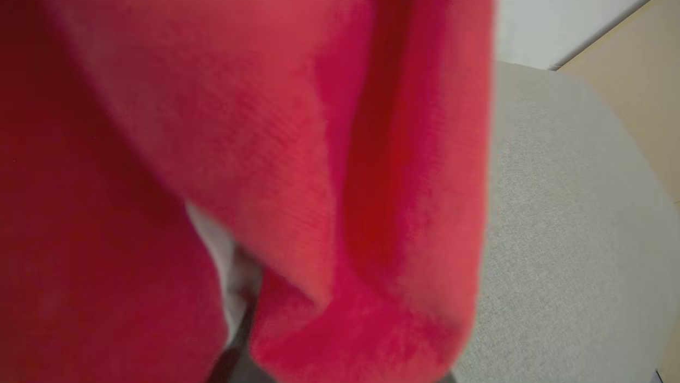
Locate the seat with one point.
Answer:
(563,215)

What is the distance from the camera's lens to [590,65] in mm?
711

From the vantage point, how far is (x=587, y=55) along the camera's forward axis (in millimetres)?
672

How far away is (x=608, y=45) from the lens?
657 millimetres

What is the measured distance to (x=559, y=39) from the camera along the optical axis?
60.6 centimetres
